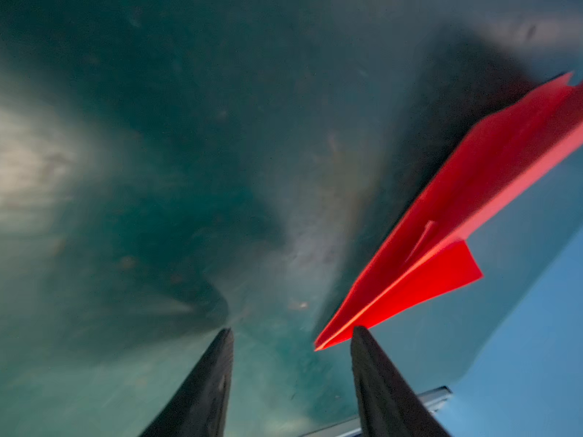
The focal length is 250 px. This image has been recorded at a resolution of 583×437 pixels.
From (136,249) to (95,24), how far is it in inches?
2.11

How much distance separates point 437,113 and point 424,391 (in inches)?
17.23

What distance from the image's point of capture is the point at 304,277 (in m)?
0.121

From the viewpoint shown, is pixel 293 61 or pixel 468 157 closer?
pixel 293 61

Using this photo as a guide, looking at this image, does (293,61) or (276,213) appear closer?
(293,61)

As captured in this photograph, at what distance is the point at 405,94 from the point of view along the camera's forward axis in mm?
95

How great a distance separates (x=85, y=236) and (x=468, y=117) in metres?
0.164

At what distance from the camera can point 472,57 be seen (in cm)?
10.2

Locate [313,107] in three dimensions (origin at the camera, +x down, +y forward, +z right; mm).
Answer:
(-34, 79, 7)

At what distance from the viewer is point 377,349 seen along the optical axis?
0.082 meters

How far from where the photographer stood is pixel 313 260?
0.387ft

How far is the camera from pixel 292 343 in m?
0.145

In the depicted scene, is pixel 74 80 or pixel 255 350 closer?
pixel 74 80

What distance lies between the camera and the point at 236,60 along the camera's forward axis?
62mm

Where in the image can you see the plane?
(468,197)

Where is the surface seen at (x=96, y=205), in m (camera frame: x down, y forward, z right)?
(-0.003, 0.063, -0.051)

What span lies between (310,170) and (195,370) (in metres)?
0.071

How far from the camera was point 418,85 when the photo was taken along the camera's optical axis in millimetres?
96
